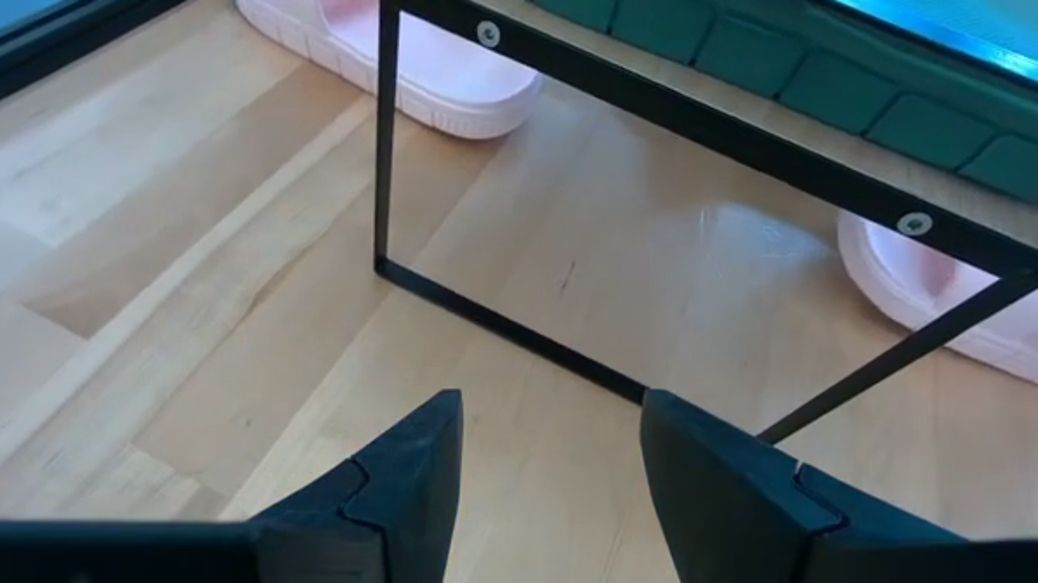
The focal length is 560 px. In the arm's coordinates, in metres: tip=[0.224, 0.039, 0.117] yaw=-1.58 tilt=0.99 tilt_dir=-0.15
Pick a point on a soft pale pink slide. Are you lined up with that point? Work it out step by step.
Soft pale pink slide: pixel (469, 89)
Where the gripper would land if lowered straight down: (440, 566)
Gap right in the picture ≈ 0.000 m
Gap up in the picture ≈ 0.264 m
Picture right, in the arm's axes = (cos(yaw), sin(yaw)) = (cos(-1.58), sin(-1.58)) = (-0.009, -1.000)
Picture up, in the arm's axes = (-sin(yaw), cos(yaw)) = (1.000, -0.009)
Move = gap right × picture right + gap up × picture up = 0.000 × (-0.009, -1.000) + 0.264 × (1.000, -0.009) = (0.264, -0.002) m
New position = tip + move = (0.224, 0.039) + (0.264, -0.002) = (0.488, 0.037) m
Length of the move = √(0.264² + (-0.002)²) = 0.264 m
Lined up (within 0.02 m)? 0.264 ≥ 0.02, so no
